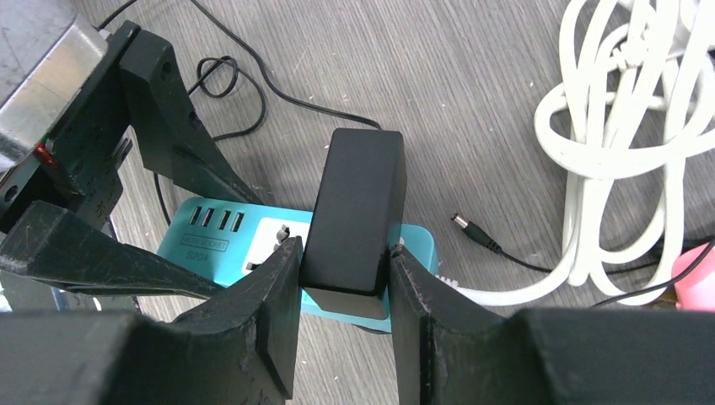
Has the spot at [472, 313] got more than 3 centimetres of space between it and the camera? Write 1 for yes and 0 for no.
1

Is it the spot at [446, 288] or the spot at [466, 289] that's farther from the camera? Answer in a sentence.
It would be the spot at [466, 289].

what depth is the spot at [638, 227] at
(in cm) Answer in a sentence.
The spot at [638, 227] sits about 20.9 centimetres away.

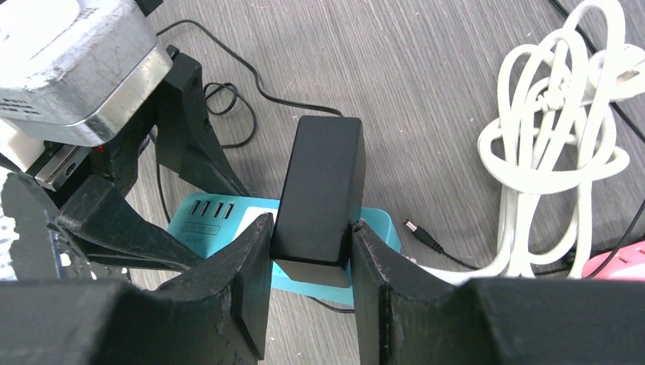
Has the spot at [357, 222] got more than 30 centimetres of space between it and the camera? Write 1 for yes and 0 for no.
0

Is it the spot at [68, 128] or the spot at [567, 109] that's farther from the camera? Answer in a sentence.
It would be the spot at [567, 109].

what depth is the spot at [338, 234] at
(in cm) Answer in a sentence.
The spot at [338, 234] sits about 12.9 centimetres away.

